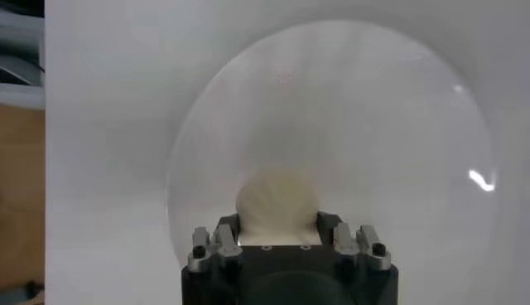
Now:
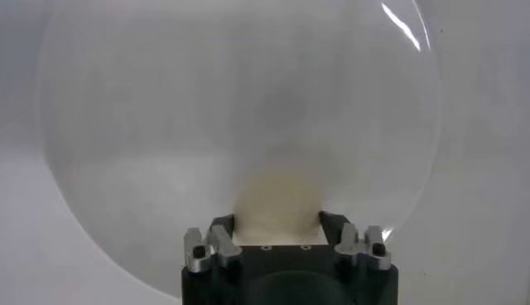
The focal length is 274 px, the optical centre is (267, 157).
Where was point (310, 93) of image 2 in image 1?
[378, 176]
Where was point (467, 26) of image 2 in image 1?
[517, 119]
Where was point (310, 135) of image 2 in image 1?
[376, 212]
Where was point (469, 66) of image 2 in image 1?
[518, 154]
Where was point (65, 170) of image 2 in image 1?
[176, 234]
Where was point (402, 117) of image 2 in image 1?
[457, 199]
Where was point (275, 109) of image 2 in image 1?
[347, 189]
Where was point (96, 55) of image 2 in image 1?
[210, 144]
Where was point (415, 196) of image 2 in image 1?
[466, 269]
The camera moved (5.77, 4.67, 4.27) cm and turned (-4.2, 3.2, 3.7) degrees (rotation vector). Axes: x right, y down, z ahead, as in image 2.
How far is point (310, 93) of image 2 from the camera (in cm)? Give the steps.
Match in image 1: (378, 176)
Lens distortion: small
Corrected for the turn = (378, 176) rotated by (4.2, -3.2, -3.7) degrees = (361, 149)
Shift in y = 149 − 93 = 56 px
Pixels from centre = 149 − 157 = -8 px
Depth = (focal length × move down − pixels from centre × move ahead) / shift = (274 × 4.67 − (-8) × 4.27) / 56 = (1279.58 − (-34.16)) / 56 = 1313.74 / 56 = 23.5 cm
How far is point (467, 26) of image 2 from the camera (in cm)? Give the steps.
Match in image 1: (517, 119)
Lens distortion: small
Corrected for the turn = (517, 119) rotated by (4.2, -3.2, -3.7) degrees = (490, 85)
Shift in y = 85 − 26 = 59 px
Pixels from centre = 85 − 157 = -72 px
Depth = (focal length × move down − pixels from centre × move ahead) / shift = (274 × 4.67 − (-72) × 4.27) / 59 = (1279.58 − (-307.44)) / 59 = 1587.02 / 59 = 26.9 cm
